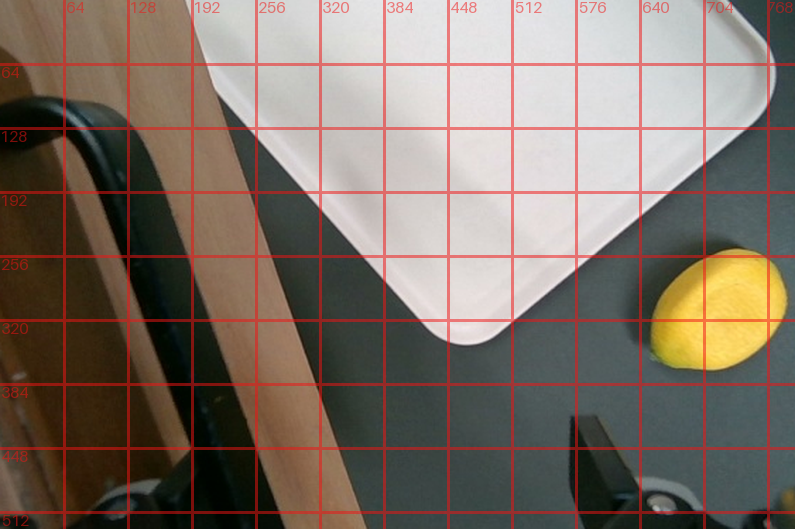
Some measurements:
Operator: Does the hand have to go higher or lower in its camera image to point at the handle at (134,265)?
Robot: up
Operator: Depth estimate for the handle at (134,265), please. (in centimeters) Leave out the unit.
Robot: 10.6
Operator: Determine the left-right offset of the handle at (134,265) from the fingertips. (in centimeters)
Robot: left: 5.0
